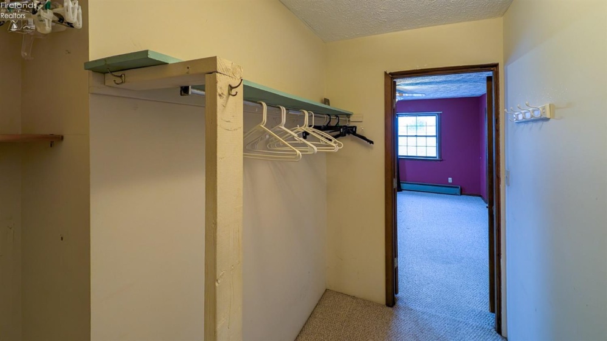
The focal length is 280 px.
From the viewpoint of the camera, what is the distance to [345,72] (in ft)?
8.29

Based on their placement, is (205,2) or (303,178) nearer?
(205,2)

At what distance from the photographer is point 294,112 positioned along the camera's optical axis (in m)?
1.70

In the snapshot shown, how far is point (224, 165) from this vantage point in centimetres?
63

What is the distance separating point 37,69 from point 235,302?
98cm

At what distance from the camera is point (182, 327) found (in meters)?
1.12

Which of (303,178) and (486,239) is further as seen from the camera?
(486,239)

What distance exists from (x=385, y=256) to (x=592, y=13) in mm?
1989

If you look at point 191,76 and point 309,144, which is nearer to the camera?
point 191,76

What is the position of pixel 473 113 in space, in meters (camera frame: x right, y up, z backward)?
(4.09, 1.37, -6.66)

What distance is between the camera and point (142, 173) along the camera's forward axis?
0.95 metres

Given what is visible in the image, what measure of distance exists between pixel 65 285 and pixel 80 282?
8 cm

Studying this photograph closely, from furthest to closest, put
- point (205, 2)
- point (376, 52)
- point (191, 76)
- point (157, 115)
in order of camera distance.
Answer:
point (376, 52), point (205, 2), point (157, 115), point (191, 76)

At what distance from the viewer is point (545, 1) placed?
1.36 m

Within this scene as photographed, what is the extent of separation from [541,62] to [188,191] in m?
1.83

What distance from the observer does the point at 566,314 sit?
3.98ft

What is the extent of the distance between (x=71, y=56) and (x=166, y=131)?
1.10 feet

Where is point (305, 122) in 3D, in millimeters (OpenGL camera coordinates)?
(8, 260, -1506)

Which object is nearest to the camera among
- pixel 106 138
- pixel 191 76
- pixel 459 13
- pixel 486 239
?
pixel 191 76

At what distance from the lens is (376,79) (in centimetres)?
240

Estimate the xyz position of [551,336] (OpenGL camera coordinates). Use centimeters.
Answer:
(120, -80, -134)

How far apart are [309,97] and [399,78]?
83 cm

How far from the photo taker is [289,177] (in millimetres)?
1966
